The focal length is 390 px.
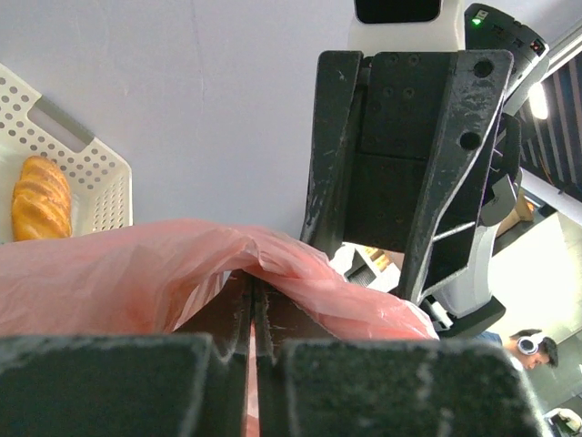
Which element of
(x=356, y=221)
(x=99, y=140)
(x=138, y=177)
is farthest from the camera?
(x=138, y=177)

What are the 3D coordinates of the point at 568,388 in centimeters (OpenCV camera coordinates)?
(274.8, 168.6, 409.9)

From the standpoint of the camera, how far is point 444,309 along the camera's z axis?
1.662 ft

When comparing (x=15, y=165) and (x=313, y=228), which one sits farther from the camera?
(x=15, y=165)

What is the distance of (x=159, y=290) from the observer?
0.350 ft

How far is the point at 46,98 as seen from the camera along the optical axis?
475mm

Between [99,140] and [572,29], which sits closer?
[99,140]

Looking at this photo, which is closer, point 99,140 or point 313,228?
point 313,228

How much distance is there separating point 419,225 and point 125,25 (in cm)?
46.4

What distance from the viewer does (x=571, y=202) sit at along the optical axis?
3.885 metres

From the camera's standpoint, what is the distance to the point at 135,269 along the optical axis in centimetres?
10.8

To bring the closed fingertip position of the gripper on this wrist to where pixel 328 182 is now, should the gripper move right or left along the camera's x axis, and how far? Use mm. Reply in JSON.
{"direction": "right", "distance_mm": 30}

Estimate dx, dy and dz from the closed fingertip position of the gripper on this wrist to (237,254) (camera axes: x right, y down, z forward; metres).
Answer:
(0.000, -0.010, -0.045)

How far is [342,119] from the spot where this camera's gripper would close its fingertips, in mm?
86

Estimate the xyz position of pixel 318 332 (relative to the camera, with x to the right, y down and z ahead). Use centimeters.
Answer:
(0.6, 2.4, 8.3)

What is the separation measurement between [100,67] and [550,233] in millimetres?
4361

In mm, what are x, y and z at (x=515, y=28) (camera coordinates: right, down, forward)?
(130, -111, 238)

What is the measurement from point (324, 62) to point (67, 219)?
1.211 ft

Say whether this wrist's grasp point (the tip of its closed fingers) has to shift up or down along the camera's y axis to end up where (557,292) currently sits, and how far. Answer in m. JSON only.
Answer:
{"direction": "down", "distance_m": 0.735}

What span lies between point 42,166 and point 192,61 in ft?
0.778

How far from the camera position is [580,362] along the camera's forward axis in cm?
420.0

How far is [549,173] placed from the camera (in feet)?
13.260

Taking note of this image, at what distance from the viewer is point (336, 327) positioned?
96 millimetres

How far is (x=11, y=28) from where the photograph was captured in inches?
16.61

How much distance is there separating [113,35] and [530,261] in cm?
438.1

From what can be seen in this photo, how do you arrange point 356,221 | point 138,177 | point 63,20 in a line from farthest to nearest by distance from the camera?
1. point 138,177
2. point 63,20
3. point 356,221

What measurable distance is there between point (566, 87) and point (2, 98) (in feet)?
12.629
